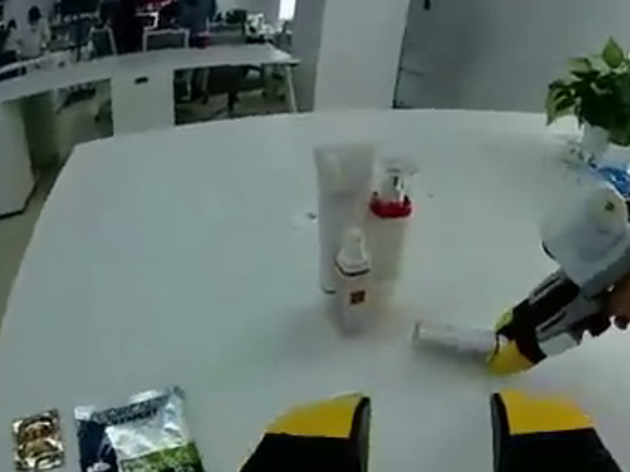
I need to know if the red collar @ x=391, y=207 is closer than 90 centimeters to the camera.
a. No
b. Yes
b. Yes

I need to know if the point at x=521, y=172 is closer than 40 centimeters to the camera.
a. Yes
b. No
b. No

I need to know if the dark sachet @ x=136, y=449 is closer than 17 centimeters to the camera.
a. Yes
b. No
b. No

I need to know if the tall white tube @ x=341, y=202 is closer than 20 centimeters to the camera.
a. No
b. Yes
a. No

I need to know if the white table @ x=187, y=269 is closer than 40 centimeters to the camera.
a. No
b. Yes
a. No

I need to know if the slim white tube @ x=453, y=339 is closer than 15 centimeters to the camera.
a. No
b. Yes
a. No

